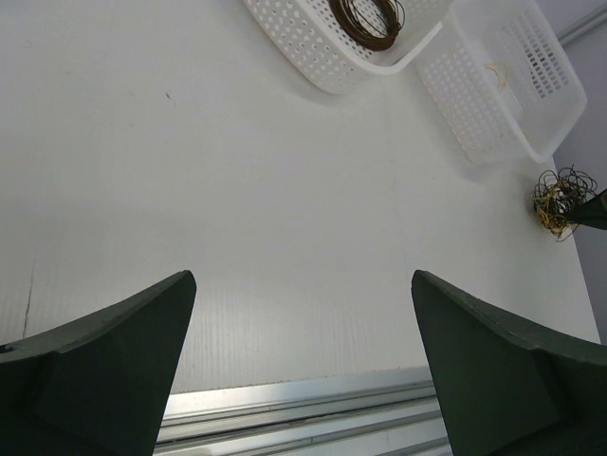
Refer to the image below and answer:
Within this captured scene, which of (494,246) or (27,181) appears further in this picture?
(494,246)

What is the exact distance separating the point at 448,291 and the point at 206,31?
410mm

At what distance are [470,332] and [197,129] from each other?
339 mm

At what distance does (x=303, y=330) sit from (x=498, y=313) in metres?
0.295

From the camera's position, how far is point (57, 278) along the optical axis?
0.281 meters

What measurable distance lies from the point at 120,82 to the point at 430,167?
1.390 ft

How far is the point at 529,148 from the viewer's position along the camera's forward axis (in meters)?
0.502

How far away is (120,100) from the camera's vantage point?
33.8cm

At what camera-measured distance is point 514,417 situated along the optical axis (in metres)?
0.074

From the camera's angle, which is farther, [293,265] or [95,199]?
[293,265]

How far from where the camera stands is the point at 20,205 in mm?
280

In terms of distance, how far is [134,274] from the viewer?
1.013 ft

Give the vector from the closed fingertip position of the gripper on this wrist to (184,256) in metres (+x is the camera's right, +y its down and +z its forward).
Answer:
(-0.095, -0.004, 0.184)

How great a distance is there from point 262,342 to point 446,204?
0.359m

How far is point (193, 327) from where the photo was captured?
323mm

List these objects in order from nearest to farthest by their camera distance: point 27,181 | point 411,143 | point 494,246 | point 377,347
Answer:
point 27,181 < point 377,347 < point 411,143 < point 494,246

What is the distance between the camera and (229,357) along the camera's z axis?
333mm

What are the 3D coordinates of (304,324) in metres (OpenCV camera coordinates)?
(0.013, 0.085, 0.378)

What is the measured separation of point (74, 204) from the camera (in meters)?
0.298

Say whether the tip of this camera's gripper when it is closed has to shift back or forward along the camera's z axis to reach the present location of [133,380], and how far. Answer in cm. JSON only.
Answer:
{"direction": "back", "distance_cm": 5.2}

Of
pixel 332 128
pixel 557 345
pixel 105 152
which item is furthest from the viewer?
pixel 332 128

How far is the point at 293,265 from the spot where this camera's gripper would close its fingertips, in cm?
23.9

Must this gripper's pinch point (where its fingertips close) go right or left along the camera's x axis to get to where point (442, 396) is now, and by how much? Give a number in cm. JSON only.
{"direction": "right", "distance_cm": 4.9}

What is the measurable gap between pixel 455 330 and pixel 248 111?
360mm

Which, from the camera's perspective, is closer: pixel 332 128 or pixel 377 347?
pixel 377 347

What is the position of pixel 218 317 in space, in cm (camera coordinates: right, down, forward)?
(-6.6, 6.9, 33.6)

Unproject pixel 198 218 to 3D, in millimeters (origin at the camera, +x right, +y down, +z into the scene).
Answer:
(-88, -22, 348)
